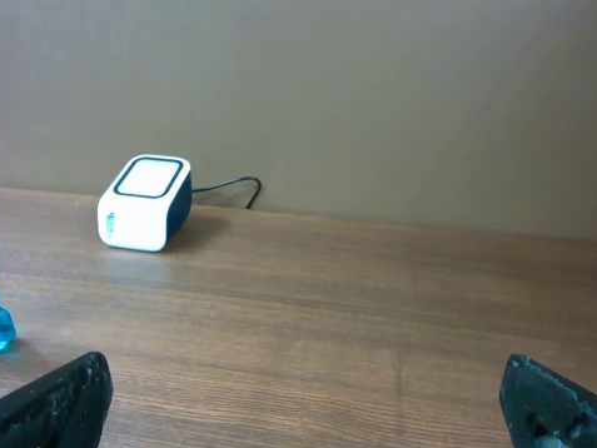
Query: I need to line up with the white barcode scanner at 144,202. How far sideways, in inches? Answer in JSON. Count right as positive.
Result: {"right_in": -7.9}
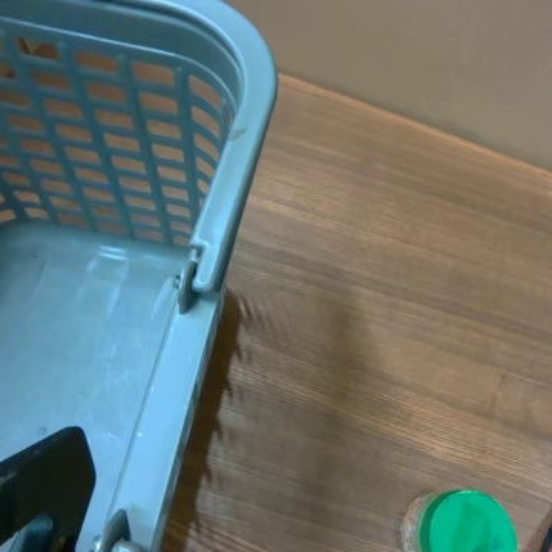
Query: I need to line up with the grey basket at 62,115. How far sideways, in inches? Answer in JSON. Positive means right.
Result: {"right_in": -7.5}
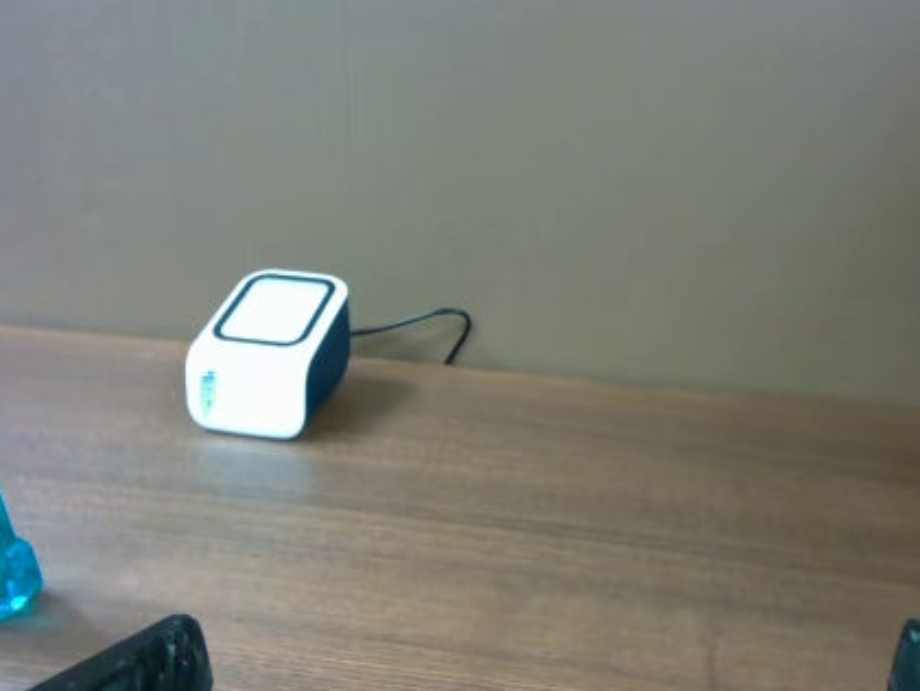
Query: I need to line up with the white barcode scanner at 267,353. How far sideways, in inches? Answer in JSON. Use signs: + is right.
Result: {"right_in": -7.9}
